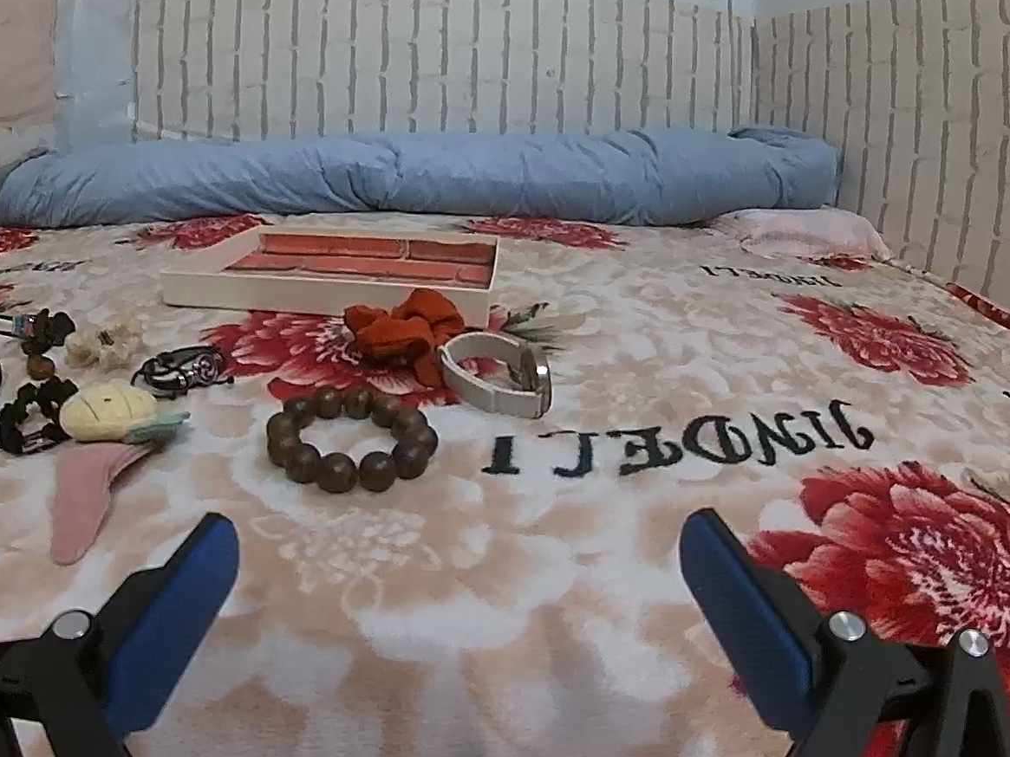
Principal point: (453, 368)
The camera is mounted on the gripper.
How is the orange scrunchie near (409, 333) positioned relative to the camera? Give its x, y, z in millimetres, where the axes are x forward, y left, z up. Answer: (360, 32, 16)
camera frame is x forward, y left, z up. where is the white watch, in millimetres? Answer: (323, -45, -26)
